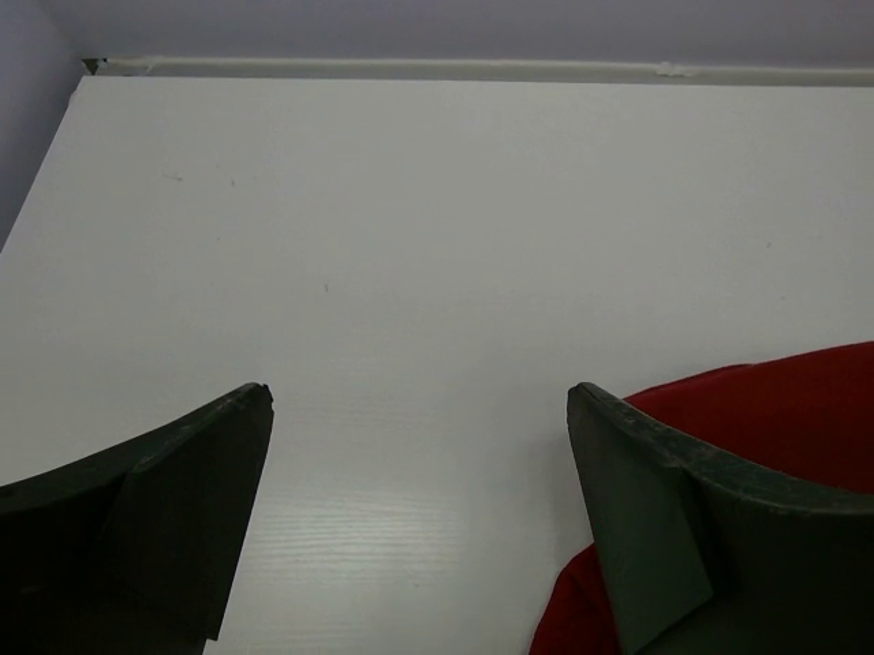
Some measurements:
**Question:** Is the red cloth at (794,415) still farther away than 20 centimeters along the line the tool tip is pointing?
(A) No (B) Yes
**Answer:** (A) No

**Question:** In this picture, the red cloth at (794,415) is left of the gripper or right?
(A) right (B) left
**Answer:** (A) right

